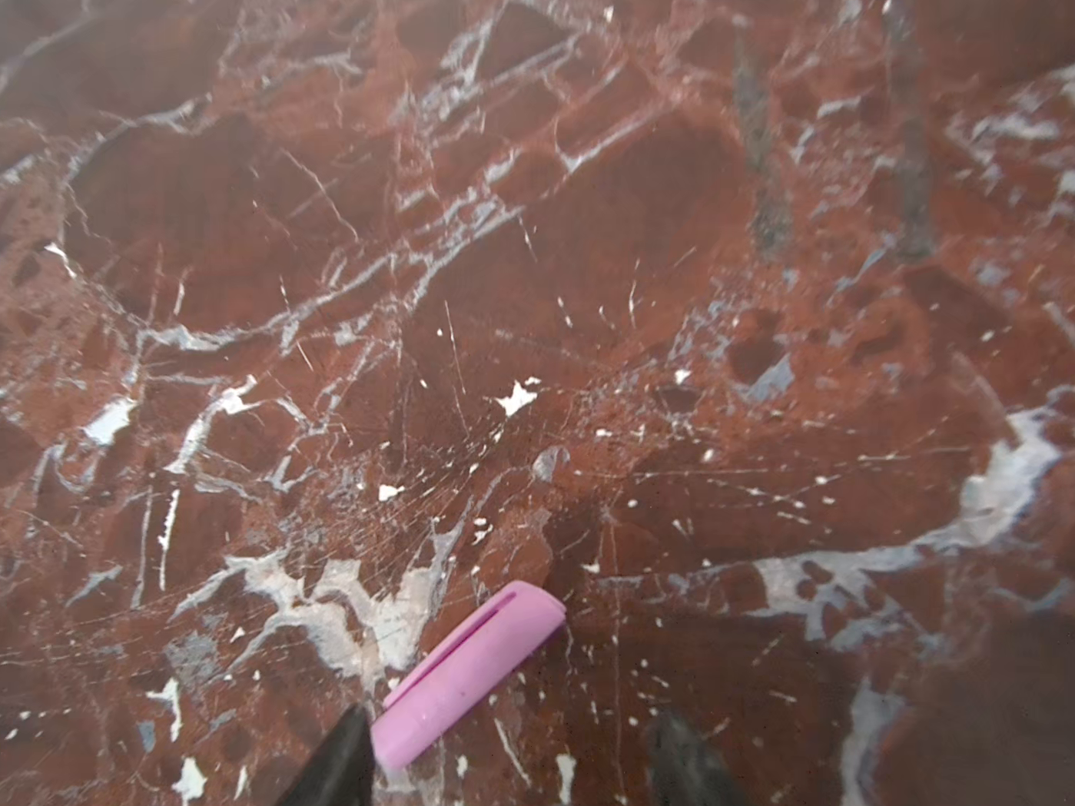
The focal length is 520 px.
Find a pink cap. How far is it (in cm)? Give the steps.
Location: (472, 671)
Opposite edges: (436, 647), (483, 699)
Apparent size = √((483 − 436)² + (699 − 647)²) = 70 px
Actual size ≈ 1.8 cm
Depth = focal length × actual size ÷ apparent size = 520 × 1.8 ÷ 70 = 13.4 cm
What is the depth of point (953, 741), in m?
0.12
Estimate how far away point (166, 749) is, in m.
0.15
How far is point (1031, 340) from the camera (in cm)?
14.5
